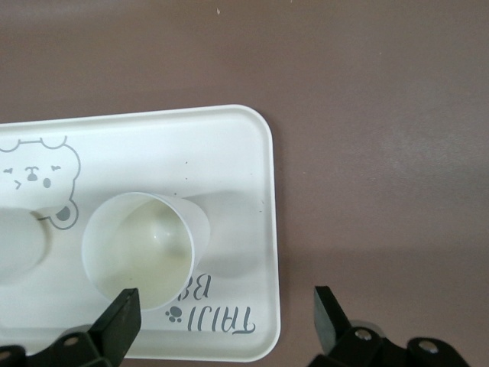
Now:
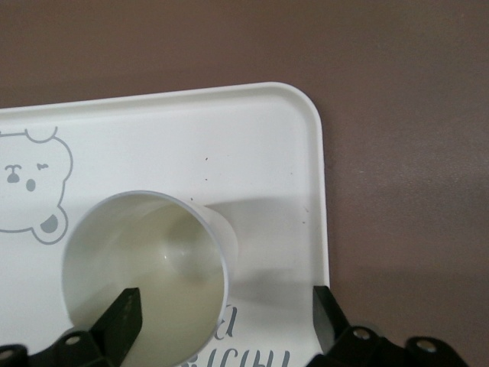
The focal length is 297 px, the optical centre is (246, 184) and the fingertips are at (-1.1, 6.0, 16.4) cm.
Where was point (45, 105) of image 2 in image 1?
[56, 120]
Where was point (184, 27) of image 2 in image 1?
[167, 56]
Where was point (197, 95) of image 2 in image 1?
[177, 113]
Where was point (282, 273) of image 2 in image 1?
[244, 249]
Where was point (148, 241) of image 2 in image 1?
[142, 225]
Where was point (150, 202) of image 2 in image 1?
[142, 197]
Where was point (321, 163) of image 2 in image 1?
[271, 168]
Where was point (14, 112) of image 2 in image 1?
[31, 125]
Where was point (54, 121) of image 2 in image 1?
[64, 131]
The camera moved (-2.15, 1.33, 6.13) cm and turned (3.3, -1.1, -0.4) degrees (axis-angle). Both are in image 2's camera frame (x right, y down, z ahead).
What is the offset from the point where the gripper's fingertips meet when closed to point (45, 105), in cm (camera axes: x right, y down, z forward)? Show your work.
Same point in image 1: (56, 120)
Lens distortion: small
With the camera's turn undone = (56, 120) rotated by (-3.3, 1.1, 0.4) degrees = (66, 137)
Disparity in y = 137 - 105 = 32 px
Pixels from centre = 137 - 184 = -47 px
Depth = (focal length · move down - pixels from centre · move ahead) / disparity = (297 · 1.33 - (-47) · 6.13) / 32 = (395.01 - (-288.11)) / 32 = 683.12 / 32 = 21.3 cm
Right of the camera ≈ -14.6 cm
Down from the camera ≈ -5.7 cm
From the fingertips = (right, down, depth) - fingertips = (-14.6, -5.7, 21.3) - (-1.1, 6.0, 16.4) = (-13.5, -11.7, 4.9) cm
Between the fingers? no
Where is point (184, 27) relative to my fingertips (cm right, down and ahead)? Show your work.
Same point in image 1: (167, 56)
Lens distortion: small
With the camera's turn undone = (167, 56) rotated by (-3.3, 1.1, 0.4) degrees = (176, 76)
Disparity in y = 76 - 27 = 49 px
Pixels from centre = 76 - 184 = -108 px
Depth = (focal length · move down - pixels from centre · move ahead) / disparity = (297 · 1.33 - (-108) · 6.13) / 49 = (395.01 - (-662.04)) / 49 = 1057.05 / 49 = 21.6 cm
Right of the camera ≈ -4.6 cm
Down from the camera ≈ -11.6 cm
From the fingertips = (right, down, depth) - fingertips = (-4.6, -11.6, 21.6) - (-1.1, 6.0, 16.4) = (-3.5, -17.6, 5.2) cm
Between the fingers? no
